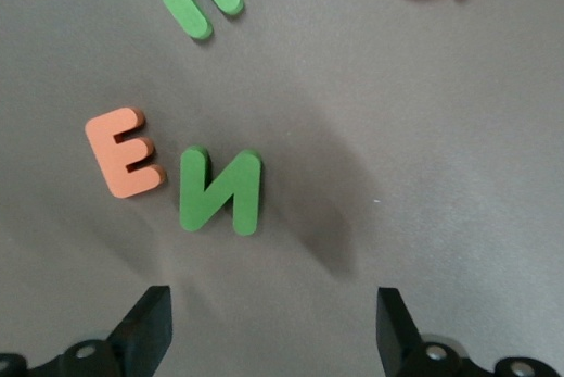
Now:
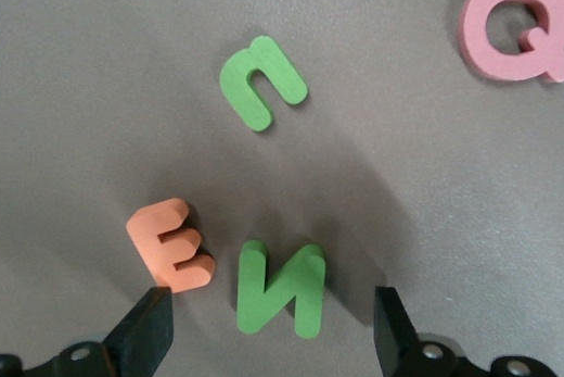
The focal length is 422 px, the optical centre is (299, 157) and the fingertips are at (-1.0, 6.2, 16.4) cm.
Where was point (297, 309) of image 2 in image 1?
[235, 207]
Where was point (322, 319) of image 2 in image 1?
[259, 221]
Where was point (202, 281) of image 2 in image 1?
[152, 183]
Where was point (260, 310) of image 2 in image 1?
[201, 208]
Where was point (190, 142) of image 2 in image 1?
[136, 53]
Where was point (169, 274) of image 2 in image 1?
[122, 175]
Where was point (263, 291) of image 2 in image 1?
[203, 190]
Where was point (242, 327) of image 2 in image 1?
[185, 225]
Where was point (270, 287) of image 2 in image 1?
[210, 186]
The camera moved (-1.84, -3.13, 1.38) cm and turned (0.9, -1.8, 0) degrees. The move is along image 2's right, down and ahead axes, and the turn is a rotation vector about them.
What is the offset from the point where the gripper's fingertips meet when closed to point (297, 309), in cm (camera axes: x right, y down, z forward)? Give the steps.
Same point in image 1: (235, 207)
Lens distortion: small
Without the rotation = (235, 207) rotated by (-0.9, 1.8, 0) degrees = (248, 214)
Disparity in y = 214 − 309 = -95 px
Pixels from centre = 214 − 157 = 57 px
Depth = (focal length × move down − pixels from centre × move ahead) / disparity = (422 × (-3.13) − 57 × 1.38) / (-95) = (-1320.86 − 78.66) / (-95) = -1399.52 / (-95) = 14.7 cm
Right of the camera = (x − centre x) × depth / focal length = (297 − 299) × 14.7 / 422 = -0.1 cm
Down from the camera = (y − centre y) × depth / focal length = (309 − 157) × 14.7 / 422 = 5.3 cm
Offset = (right, down, depth) − fingertips = (-0.1, 5.3, 14.7) − (-1.0, 6.2, 16.4) = (0.9, -0.9, -1.7) cm
Is that point where the fingertips would close? maybe
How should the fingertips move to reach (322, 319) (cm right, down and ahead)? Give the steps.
Same point in image 1: (259, 221)
Lens distortion: small
Without the rotation = (259, 221) rotated by (-0.9, 1.8, 0) degrees = (272, 228)
Disparity in y = 228 − 319 = -91 px
Pixels from centre = 228 − 157 = 71 px
Depth = (focal length × move down − pixels from centre × move ahead) / disparity = (422 × (-3.13) − 71 × 1.38) / (-91) = (-1320.86 − 97.98) / (-91) = -1418.84 / (-91) = 15.6 cm
Right of the camera = (x − centre x) × depth / focal length = (322 − 299) × 15.6 / 422 = 0.9 cm
Down from the camera = (y − centre y) × depth / focal length = (319 − 157) × 15.6 / 422 = 6.0 cm
Offset = (right, down, depth) − fingertips = (0.9, 6.0, 15.6) − (-1.0, 6.2, 16.4) = (1.9, -0.2, -0.8) cm
Is that point where the fingertips would close? yes
